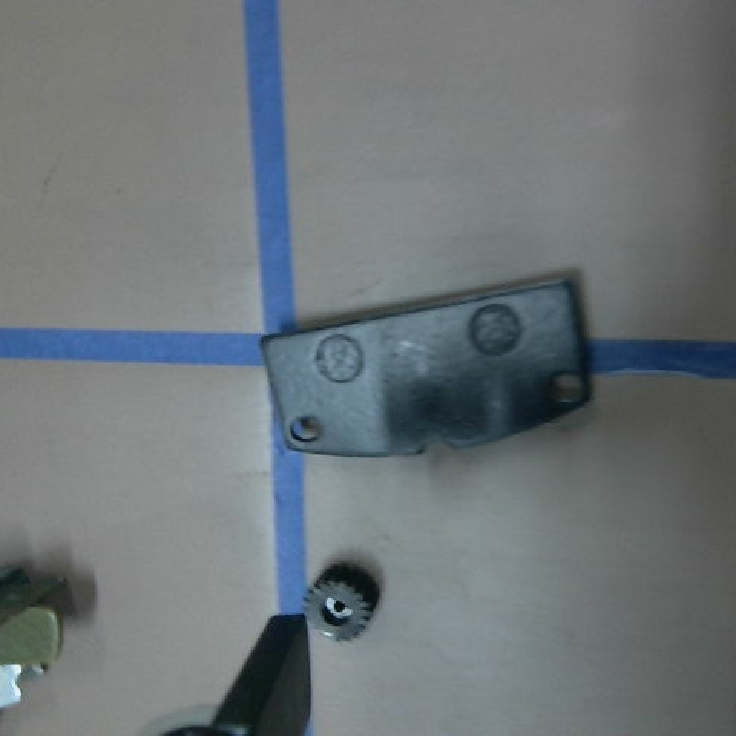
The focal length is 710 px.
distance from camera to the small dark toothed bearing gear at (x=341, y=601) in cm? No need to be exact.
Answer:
It's roughly 22cm from the lens.
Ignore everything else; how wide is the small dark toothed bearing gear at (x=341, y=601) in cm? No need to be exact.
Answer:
Close to 2cm.
